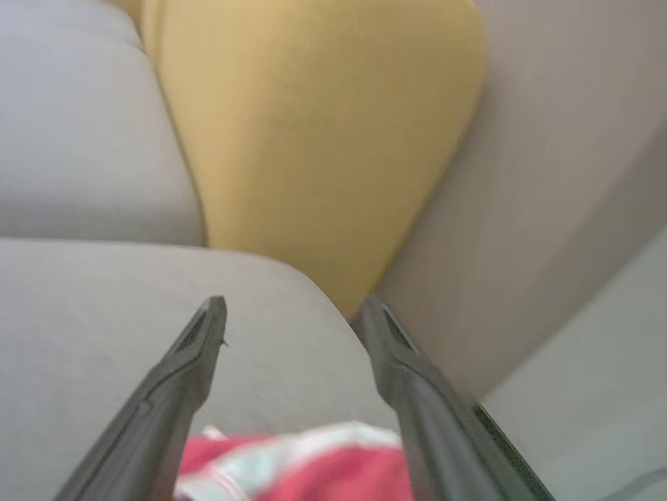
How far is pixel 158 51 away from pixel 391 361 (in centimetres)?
134.1

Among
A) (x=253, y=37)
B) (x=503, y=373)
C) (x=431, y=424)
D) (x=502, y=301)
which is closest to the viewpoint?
(x=431, y=424)

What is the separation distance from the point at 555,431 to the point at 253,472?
64.8cm

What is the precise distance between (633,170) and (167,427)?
0.51 meters

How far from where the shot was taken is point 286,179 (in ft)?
1.39

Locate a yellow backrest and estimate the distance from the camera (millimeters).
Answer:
(317, 139), 411 millimeters

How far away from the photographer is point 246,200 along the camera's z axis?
44.0 centimetres

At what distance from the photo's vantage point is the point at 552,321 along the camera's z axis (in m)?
0.56

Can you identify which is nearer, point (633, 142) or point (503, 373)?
point (633, 142)

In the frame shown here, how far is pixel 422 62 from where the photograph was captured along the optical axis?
1.352 ft

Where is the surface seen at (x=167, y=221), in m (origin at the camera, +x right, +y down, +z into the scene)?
(-0.228, -0.040, 0.452)

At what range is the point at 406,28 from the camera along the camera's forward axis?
1.264 feet

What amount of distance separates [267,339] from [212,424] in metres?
0.09

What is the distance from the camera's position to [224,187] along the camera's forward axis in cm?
45.7

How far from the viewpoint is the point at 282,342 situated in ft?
0.90

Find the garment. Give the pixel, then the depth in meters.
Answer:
[297,462], 0.141 meters

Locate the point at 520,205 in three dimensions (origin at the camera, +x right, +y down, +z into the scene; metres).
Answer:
(0.242, -0.057, 0.484)

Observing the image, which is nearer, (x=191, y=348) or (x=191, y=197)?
(x=191, y=348)

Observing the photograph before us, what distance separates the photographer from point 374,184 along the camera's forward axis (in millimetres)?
482
